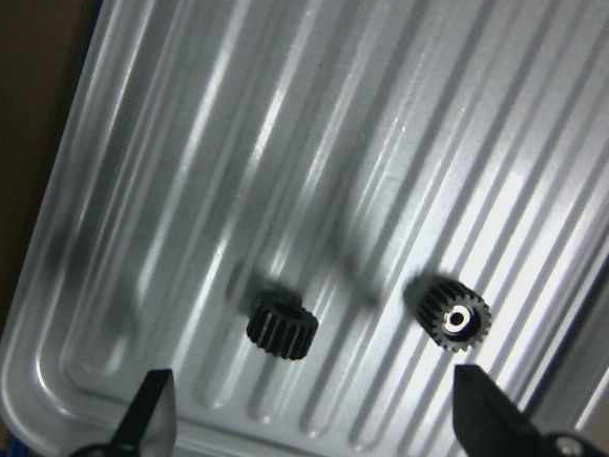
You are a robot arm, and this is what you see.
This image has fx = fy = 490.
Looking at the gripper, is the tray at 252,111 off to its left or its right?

left

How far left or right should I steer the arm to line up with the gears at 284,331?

0.9 cm to the left

